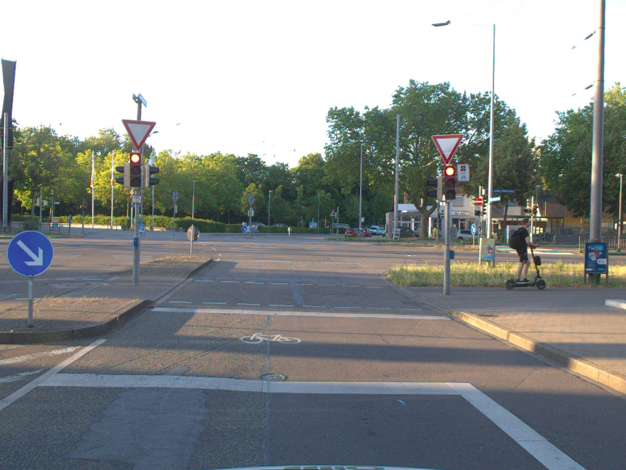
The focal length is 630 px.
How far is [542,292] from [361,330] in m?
7.44

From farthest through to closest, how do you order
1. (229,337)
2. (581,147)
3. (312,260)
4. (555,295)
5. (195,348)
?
(581,147), (312,260), (555,295), (229,337), (195,348)

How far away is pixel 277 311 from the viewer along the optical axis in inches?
465

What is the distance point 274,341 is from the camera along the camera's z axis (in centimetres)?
867

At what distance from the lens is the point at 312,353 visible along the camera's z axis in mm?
7929

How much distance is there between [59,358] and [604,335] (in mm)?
7256

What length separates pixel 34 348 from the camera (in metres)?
7.80

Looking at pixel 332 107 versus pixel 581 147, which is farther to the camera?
pixel 332 107

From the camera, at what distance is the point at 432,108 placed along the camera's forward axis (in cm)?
7111

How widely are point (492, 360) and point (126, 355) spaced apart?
440 centimetres

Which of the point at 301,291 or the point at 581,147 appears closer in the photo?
the point at 301,291

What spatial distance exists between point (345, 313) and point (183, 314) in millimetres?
3051

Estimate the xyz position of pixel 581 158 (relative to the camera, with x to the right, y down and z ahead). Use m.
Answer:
(26.46, -7.18, 62.71)

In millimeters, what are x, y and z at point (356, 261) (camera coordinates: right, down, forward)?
(1894, 1098, 27542)

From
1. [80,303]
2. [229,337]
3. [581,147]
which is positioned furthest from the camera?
[581,147]

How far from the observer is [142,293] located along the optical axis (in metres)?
13.9

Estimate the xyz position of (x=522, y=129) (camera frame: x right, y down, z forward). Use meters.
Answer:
(20.12, -9.62, 60.98)

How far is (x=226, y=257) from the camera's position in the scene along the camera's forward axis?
2722 centimetres

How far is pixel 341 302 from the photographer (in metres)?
13.5

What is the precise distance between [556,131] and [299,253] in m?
54.4

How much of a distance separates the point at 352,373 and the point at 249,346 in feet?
5.88

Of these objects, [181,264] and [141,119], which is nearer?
[141,119]

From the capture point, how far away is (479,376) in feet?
22.5
